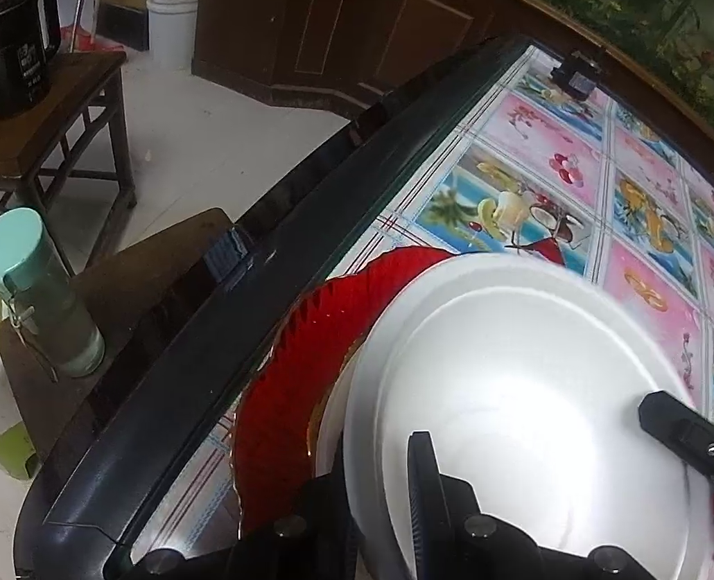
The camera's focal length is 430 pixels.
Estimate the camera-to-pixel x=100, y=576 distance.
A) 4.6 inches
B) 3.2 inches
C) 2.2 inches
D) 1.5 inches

A)

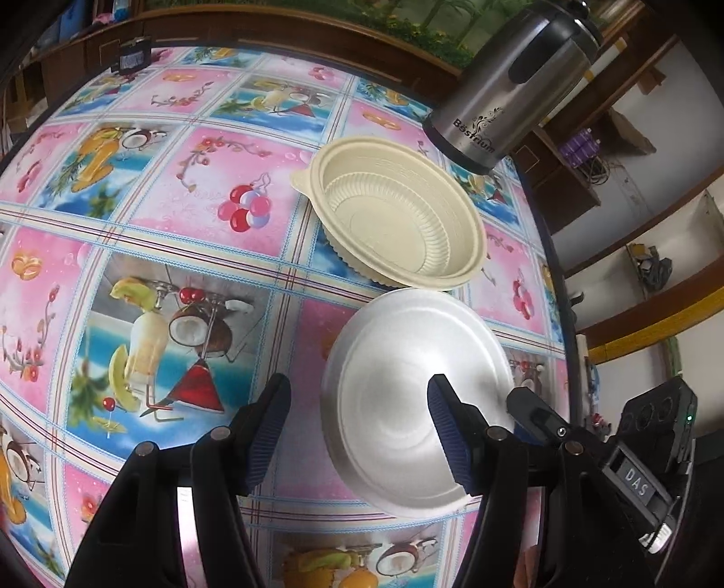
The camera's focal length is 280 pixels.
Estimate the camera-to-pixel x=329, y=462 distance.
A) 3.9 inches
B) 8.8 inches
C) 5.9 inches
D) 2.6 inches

C)

